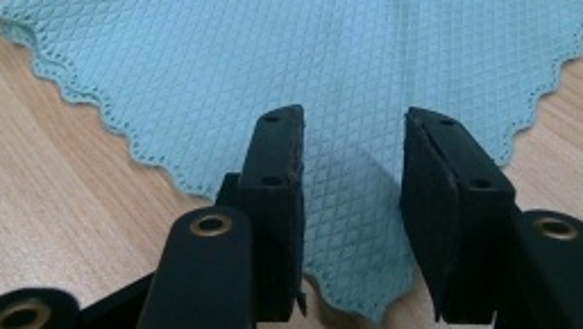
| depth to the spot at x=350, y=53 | 5 in |
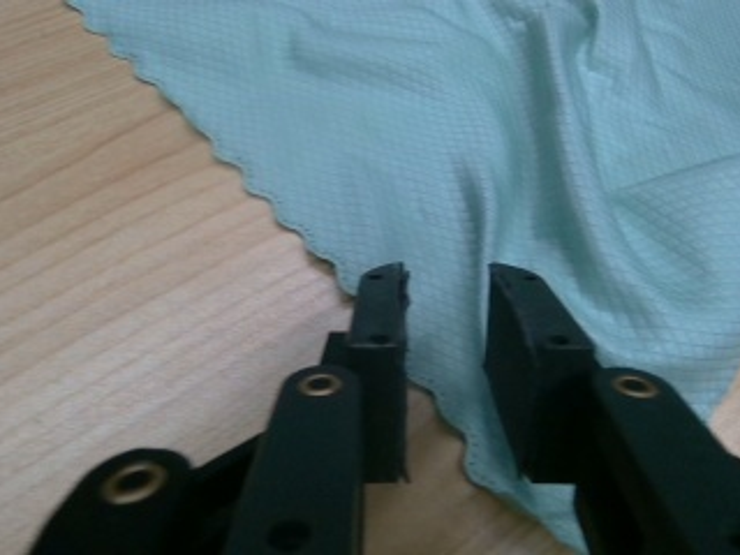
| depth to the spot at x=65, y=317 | 5 in |
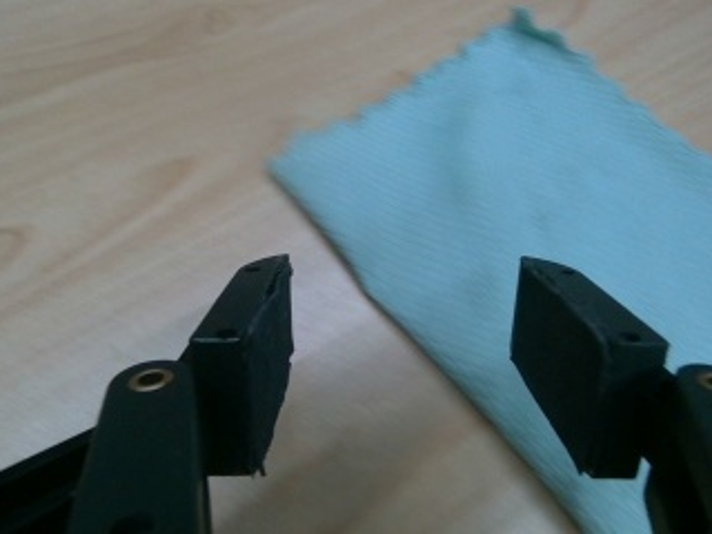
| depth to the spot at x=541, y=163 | 6 in |
